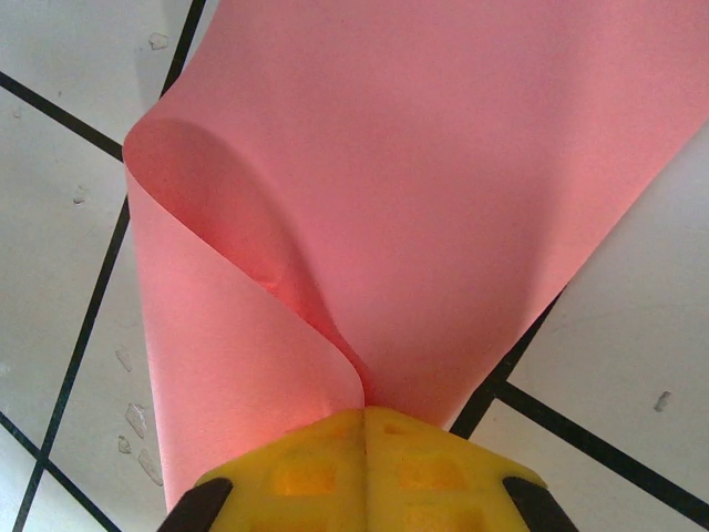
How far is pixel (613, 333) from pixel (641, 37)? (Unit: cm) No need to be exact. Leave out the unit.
5
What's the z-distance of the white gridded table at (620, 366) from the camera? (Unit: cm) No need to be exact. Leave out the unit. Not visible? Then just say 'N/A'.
8
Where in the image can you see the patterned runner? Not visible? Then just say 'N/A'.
N/A
